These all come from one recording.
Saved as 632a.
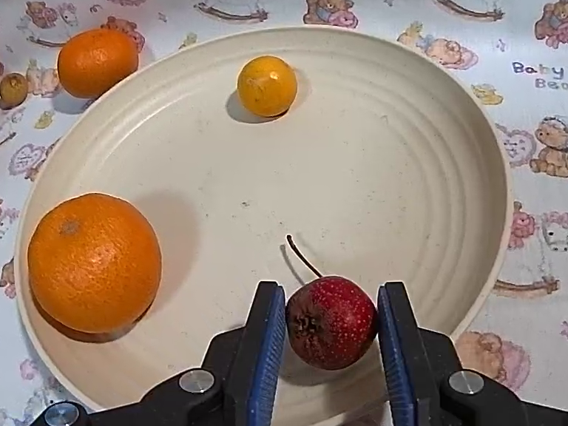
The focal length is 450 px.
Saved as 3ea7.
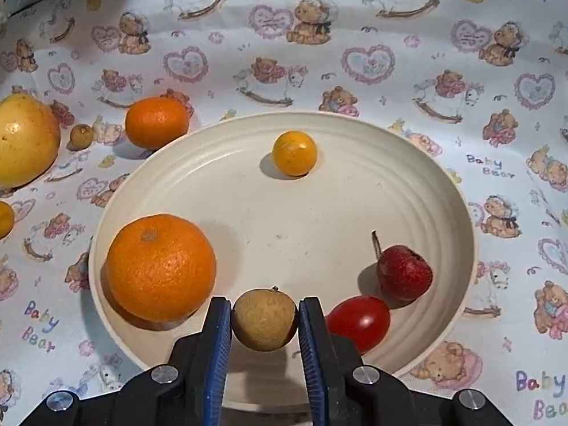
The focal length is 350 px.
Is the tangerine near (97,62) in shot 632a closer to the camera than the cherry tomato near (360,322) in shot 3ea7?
no
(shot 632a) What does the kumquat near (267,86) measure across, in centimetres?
2.9
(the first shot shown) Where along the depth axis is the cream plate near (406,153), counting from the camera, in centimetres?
18.7
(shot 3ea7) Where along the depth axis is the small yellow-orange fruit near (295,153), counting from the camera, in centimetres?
20.8
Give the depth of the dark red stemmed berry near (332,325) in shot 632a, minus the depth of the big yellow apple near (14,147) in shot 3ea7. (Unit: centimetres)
-12.0
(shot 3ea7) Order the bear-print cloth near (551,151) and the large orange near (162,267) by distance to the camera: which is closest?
large orange
